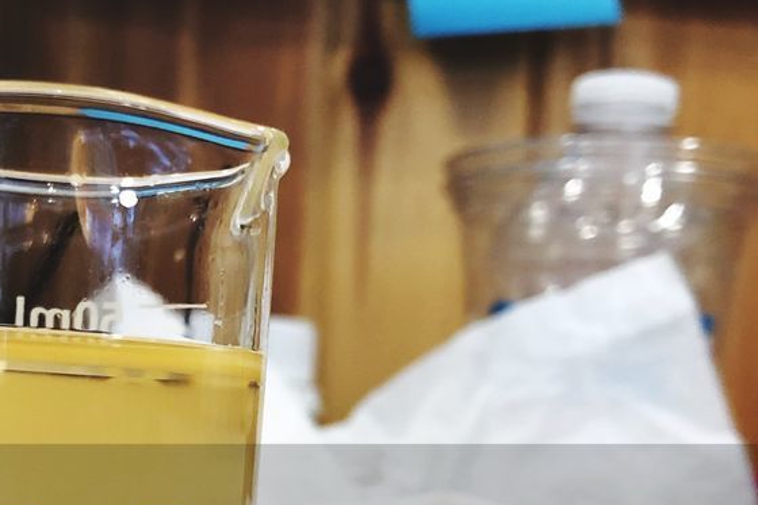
Compute the depth of the white bottle cap in camera coordinates.
1. 141.3 centimetres
2. 70.6 centimetres
2. 70.6 centimetres
What is the longest dimension of the white bottle cap?
1. 3.5 centimetres
2. 2.4 centimetres
1. 3.5 centimetres
